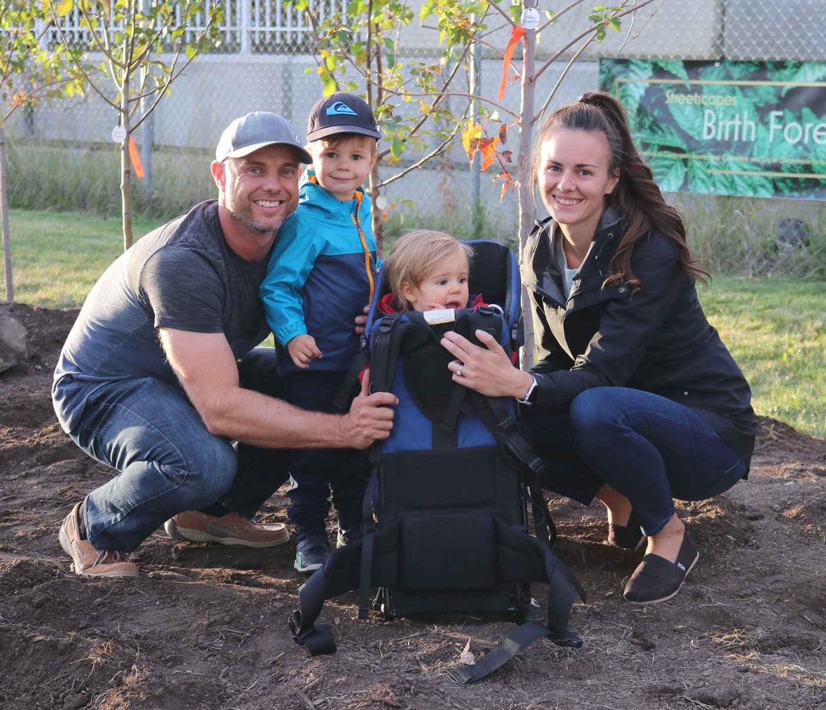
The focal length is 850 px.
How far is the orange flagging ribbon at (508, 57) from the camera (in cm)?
372.5
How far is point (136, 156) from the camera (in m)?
5.469
